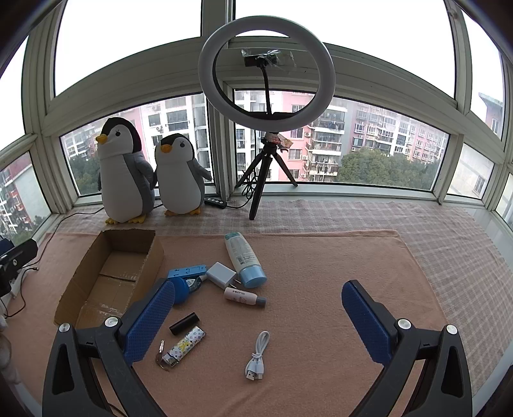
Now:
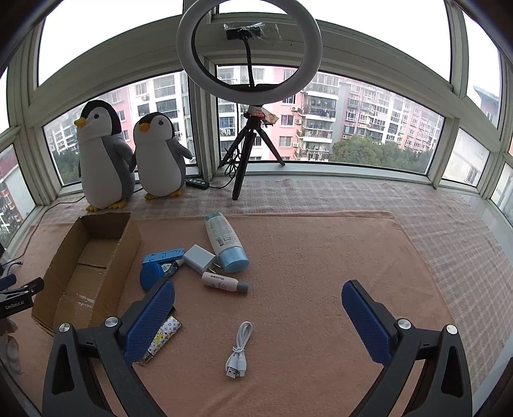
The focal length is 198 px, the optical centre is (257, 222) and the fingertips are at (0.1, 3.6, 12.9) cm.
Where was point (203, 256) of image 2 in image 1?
[225, 272]
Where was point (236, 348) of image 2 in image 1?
[255, 354]
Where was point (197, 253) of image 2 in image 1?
[219, 270]
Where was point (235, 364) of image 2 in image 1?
[254, 368]
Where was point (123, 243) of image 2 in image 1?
[149, 259]
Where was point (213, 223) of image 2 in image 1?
[233, 242]
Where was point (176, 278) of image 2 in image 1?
[199, 292]
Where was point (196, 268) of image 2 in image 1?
[218, 283]
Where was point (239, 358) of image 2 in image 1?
[258, 363]
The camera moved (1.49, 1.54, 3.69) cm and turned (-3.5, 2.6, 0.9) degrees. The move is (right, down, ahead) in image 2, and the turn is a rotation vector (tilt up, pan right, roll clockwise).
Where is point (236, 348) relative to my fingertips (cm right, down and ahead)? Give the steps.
In image 1: (255, 354)
Lens distortion: too large to triangulate
Depth by eye ≈ 20.6 cm
Right of the camera ≈ -2.6 cm
Down from the camera ≈ 15.4 cm
From the fingertips = (right, down, depth) − fingertips = (-2.6, 15.4, 20.6) − (0.1, 3.6, 12.9) = (-2.7, 11.8, 7.7) cm
Between the fingers? no
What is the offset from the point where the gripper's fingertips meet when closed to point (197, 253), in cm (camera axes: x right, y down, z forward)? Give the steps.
In image 1: (219, 270)
Lens distortion: too large to triangulate
Depth by eye ≈ 30.6 cm
Right of the camera ≈ -9.8 cm
Down from the camera ≈ 5.0 cm
From the fingertips = (right, down, depth) − fingertips = (-9.8, 5.0, 30.6) − (0.1, 3.6, 12.9) = (-9.9, 1.4, 17.7) cm
Between the fingers? no
